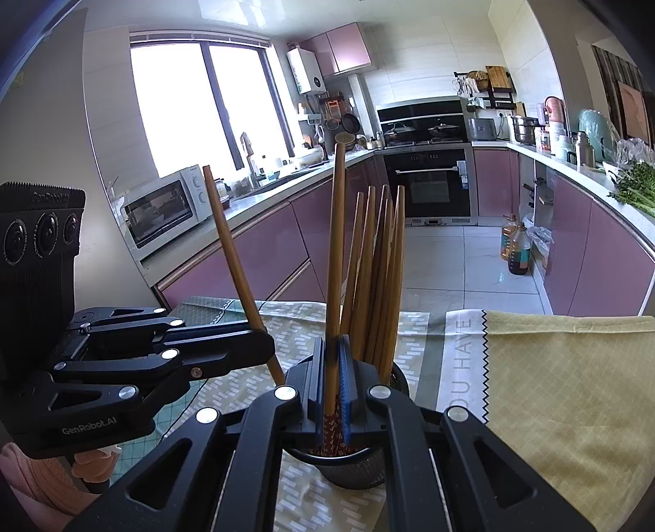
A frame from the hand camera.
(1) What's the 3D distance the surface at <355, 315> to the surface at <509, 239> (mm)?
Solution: 1727 mm
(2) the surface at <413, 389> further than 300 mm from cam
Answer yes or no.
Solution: No
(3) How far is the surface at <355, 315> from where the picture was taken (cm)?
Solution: 16.1 cm
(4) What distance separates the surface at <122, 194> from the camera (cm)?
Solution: 81.1 cm
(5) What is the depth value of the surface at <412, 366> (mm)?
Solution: 253 mm
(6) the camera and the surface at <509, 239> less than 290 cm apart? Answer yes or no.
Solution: Yes
